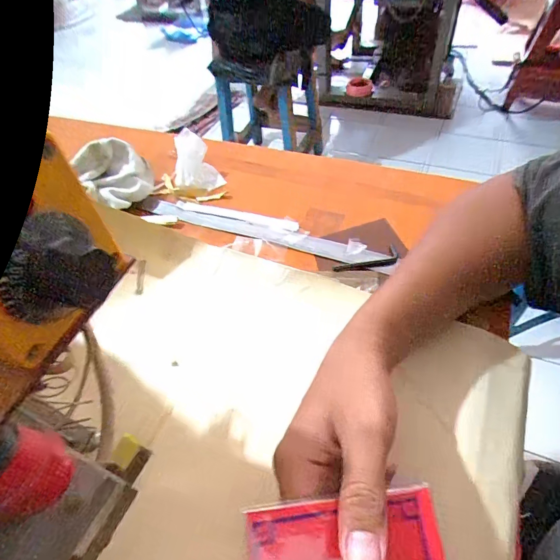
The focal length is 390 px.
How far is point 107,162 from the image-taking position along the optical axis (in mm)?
502

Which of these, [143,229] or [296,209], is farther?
[296,209]

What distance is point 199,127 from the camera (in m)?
2.344

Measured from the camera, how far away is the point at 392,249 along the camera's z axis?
44.1 centimetres

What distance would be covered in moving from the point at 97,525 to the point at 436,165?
210.4 cm

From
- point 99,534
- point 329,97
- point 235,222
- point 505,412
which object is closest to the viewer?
point 99,534

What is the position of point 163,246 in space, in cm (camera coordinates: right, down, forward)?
(-12.8, -3.6, 42.5)

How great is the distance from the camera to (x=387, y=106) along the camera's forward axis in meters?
2.153

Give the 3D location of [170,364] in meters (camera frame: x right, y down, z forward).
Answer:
(-0.105, 0.080, 0.370)

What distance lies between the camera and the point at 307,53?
58.97 inches

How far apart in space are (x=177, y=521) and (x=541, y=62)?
8.426 ft

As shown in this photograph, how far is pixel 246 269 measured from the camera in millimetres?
405

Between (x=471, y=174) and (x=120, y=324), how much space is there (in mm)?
2089

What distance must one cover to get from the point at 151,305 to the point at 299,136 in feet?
5.247

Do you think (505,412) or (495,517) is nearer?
(495,517)

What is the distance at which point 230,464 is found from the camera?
0.304 m

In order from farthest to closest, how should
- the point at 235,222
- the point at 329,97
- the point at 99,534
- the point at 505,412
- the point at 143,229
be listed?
the point at 329,97 > the point at 235,222 > the point at 143,229 > the point at 505,412 > the point at 99,534

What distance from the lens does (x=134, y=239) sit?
0.415 metres

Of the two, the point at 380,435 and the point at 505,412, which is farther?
the point at 505,412

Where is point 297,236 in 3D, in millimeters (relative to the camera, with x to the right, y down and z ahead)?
(21, -51, 460)

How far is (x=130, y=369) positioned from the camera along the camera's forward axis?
36.9cm

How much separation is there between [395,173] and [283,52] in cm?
122.1

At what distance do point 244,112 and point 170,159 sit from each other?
1967 mm
